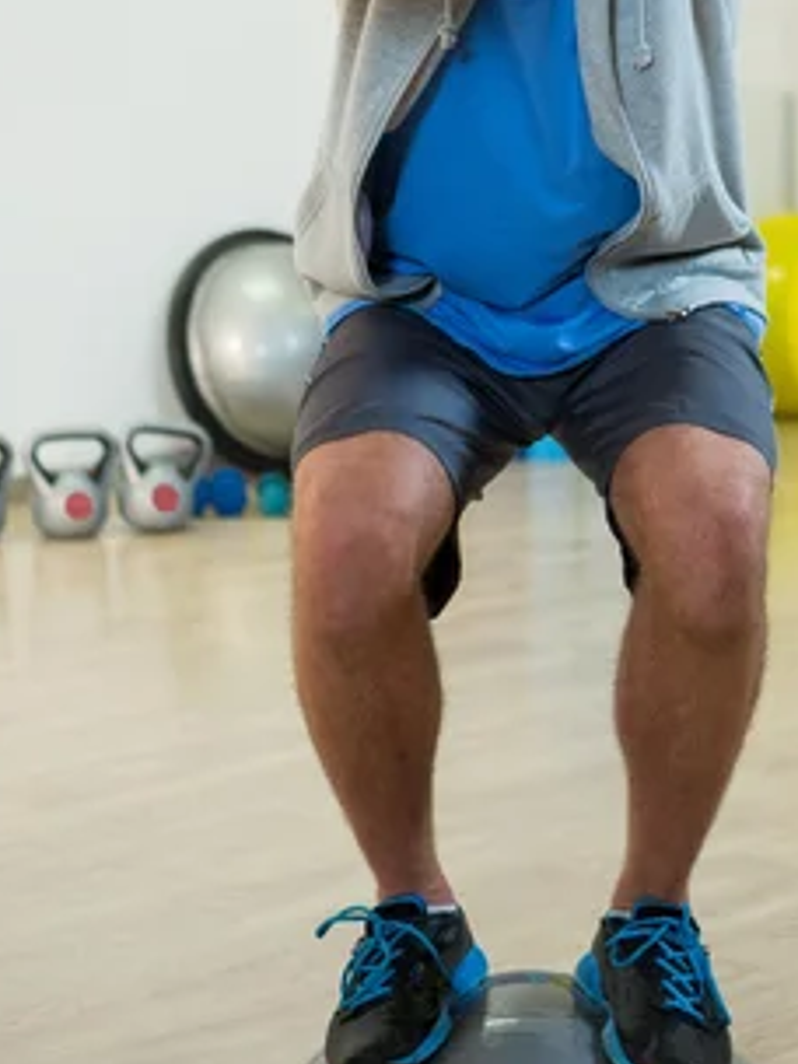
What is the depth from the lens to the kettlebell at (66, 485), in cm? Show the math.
Opposite edges: (72, 429), (72, 540)
Actual span across the line of sight ≈ 20.2 cm
Apparent span = 540 - 429 = 111 px
Focal length ≈ 2730 px
Distance from the camera = focal length × actual span / apparent span = 2730 × 20.2 / 111 = 496.8 cm
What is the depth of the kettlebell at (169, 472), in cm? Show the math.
Opposite edges: (162, 424), (162, 534)
Actual span across the line of sight ≈ 20.2 cm
Apparent span = 534 - 424 = 110 px
Distance from the camera = focal length × actual span / apparent span = 2730 × 20.2 / 110 = 501.3 cm
